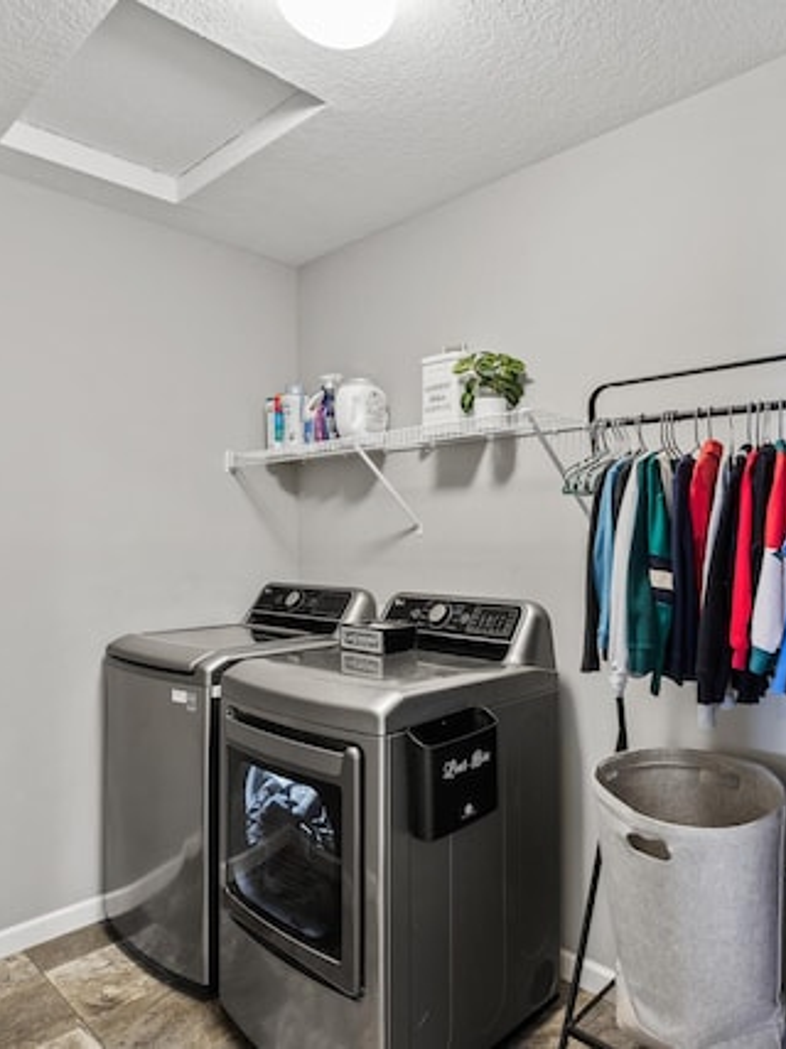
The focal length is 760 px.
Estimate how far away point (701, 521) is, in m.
1.638
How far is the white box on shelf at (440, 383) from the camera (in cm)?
236.9
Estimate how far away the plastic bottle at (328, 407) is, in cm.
276.0
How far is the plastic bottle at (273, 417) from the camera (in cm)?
291.7
